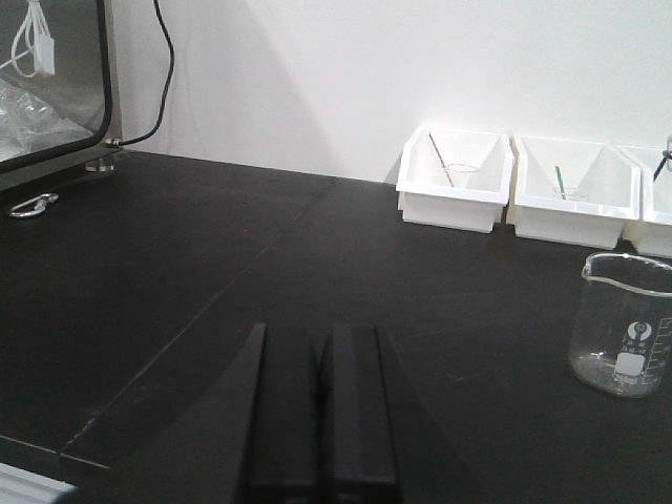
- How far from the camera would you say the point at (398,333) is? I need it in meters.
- 0.491 m
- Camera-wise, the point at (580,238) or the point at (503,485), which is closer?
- The point at (503,485)
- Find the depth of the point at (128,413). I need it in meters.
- 0.375 m
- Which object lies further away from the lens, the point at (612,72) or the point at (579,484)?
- The point at (612,72)
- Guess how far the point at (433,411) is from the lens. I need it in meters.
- 0.391 m
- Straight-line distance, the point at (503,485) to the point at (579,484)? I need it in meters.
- 0.050 m
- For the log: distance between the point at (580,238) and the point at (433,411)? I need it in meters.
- 0.458 m
